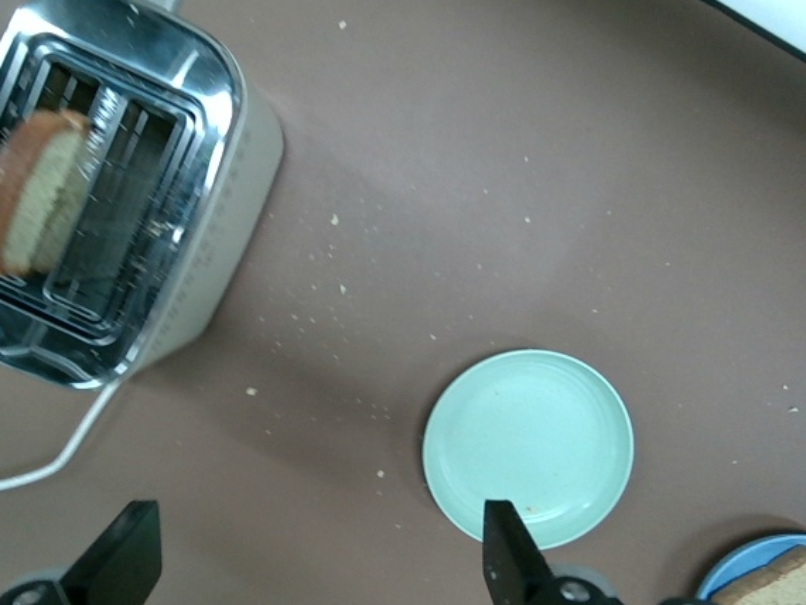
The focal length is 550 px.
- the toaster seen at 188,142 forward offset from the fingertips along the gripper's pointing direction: 18 cm
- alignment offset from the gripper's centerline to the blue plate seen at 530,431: Right 18 cm / down 9 cm
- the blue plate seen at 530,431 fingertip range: 42 cm
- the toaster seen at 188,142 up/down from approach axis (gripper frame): Up 15 cm
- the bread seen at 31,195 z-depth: 31 cm
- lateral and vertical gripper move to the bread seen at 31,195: Left 17 cm / up 11 cm
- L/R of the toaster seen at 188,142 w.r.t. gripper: Left
